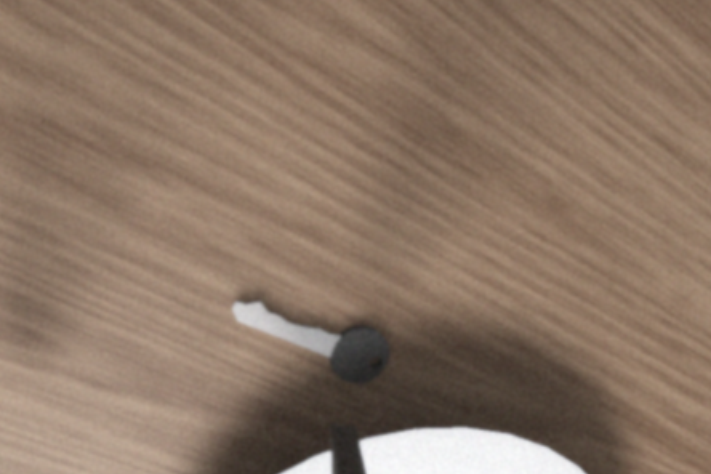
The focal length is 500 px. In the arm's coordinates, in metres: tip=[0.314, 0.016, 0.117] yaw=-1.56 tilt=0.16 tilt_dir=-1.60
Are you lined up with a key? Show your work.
Key: pixel (338, 348)
Spot straight below the gripper: (166, 389)
Gap right in the image ≈ 0.051 m
Gap up in the image ≈ 0.009 m
Image right, in the arm's axes = (cos(yaw), sin(yaw)) = (cos(-1.56), sin(-1.56)) = (0.011, -1.000)
Image up, in the arm's axes = (-sin(yaw), cos(yaw)) = (1.000, 0.011)
Move = gap right × image right + gap up × image up = 0.051 × (0.011, -1.000) + 0.009 × (1.000, 0.011) = (0.010, -0.051) m
Target = tip + move = (0.314, 0.016) + (0.010, -0.051) = (0.324, -0.035) m
Distance to move = √(0.010² + (-0.051)²) = 0.052 m
Lined up (within 0.02 m)? 0.052 ≥ 0.02, so no
